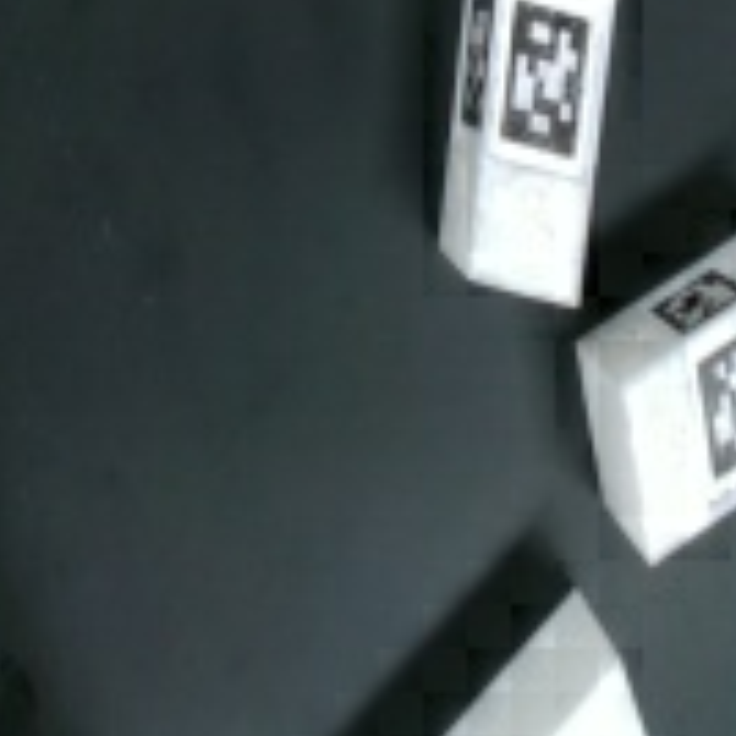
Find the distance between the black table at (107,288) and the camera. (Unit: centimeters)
About 23.5 centimeters from the camera.
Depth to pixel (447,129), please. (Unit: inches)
I'd estimate 9.7 inches.
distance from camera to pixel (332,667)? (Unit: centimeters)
Somewhere near 25.9 centimeters.
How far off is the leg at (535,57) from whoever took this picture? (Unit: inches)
The depth is 8.5 inches.
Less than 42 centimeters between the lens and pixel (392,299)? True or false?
True
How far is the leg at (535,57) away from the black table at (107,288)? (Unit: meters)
My estimate is 0.119 meters.
